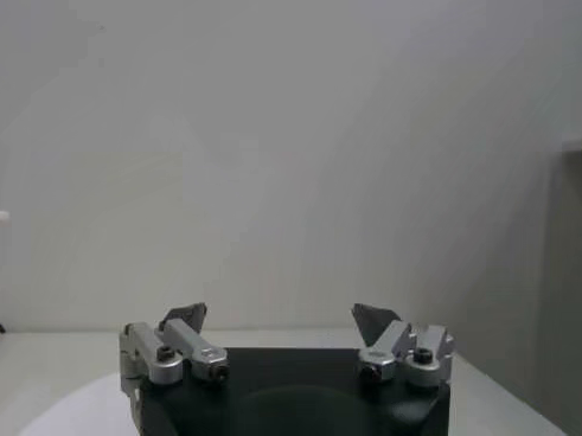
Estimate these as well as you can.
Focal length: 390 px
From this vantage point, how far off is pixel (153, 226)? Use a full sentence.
The camera is separated from pixel (153, 226) by 0.586 m.
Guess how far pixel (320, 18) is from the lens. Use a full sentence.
Judging by eye, pixel (320, 18) is 0.588 m from the camera.
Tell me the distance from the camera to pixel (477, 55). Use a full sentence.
Relative to the camera, pixel (477, 55) sits at a depth of 0.615 m.
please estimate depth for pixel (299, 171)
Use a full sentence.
In camera coordinates, pixel (299, 171) has a depth of 0.602 m.
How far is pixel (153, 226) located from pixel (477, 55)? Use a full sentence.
In the real scene, pixel (153, 226) and pixel (477, 55) are separated by 0.564 m, point to point.
